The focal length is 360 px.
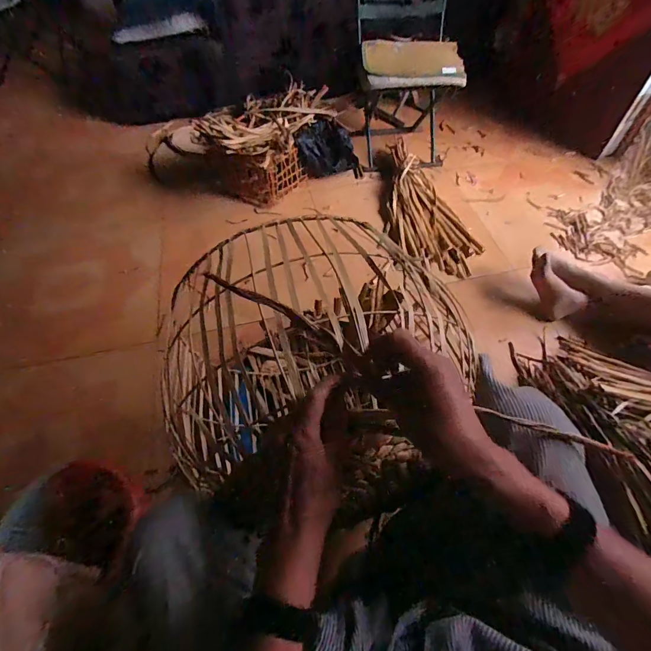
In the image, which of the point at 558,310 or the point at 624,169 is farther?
the point at 624,169

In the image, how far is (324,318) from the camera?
1.398 feet

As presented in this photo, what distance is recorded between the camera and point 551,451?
0.417 metres

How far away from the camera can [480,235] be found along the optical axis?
50.92 inches

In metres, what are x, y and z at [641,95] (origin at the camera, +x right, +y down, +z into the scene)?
(1.200, -0.874, 1.377)

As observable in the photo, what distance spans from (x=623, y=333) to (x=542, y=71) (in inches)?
50.42

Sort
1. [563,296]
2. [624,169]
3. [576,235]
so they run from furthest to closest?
[624,169] → [576,235] → [563,296]

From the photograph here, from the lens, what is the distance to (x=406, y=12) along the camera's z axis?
1.547m

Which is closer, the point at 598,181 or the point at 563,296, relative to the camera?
the point at 563,296

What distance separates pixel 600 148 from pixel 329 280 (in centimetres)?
178.2

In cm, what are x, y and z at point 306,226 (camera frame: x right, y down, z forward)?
(-2.9, -15.5, 56.9)

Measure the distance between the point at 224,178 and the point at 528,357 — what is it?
4.146 feet

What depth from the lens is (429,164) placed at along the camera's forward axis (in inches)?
60.26

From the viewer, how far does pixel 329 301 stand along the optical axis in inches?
17.39

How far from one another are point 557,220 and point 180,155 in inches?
62.68

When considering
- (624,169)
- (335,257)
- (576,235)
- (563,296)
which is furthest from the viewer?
(624,169)

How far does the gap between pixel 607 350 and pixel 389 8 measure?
5.285 ft

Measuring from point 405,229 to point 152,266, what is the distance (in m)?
0.894

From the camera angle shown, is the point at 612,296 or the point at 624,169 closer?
the point at 612,296

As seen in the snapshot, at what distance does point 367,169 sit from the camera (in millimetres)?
1486

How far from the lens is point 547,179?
148.3cm

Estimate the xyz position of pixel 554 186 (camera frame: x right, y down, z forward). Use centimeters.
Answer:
(92.9, -56.4, 146.7)

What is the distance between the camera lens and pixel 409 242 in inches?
49.48
